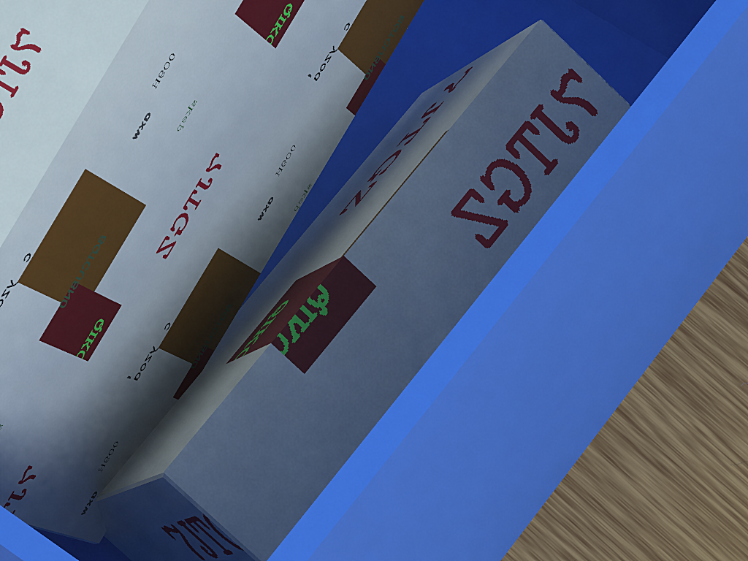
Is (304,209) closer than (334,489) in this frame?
No

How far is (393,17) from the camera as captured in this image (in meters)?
0.782

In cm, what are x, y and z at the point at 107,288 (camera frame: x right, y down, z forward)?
(-6.8, 0.2, 71.2)

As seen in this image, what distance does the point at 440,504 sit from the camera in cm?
70.6

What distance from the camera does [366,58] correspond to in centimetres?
78.0

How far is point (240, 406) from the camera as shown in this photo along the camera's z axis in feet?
2.382

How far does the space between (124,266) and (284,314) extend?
5.5cm

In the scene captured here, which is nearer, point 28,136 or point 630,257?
point 28,136

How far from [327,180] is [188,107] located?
0.168 m

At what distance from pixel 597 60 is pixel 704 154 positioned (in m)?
0.145

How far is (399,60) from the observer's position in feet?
2.900

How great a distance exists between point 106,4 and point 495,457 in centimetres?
16.4

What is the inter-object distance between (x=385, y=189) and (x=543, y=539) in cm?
11.7

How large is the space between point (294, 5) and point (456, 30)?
17.3cm

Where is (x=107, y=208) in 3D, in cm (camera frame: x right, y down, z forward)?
(-6.6, -1.8, 68.9)

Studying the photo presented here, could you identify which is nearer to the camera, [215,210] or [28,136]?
[28,136]

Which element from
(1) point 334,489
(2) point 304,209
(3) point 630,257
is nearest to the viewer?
(1) point 334,489

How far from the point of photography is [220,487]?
2.363 ft

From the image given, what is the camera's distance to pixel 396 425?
0.641m

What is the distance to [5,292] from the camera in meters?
0.666

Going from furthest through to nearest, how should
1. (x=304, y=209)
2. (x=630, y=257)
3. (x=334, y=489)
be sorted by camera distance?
(x=304, y=209)
(x=630, y=257)
(x=334, y=489)

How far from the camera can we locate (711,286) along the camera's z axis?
2.784 ft

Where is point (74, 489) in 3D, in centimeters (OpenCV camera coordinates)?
(-8.2, 5.7, 75.7)
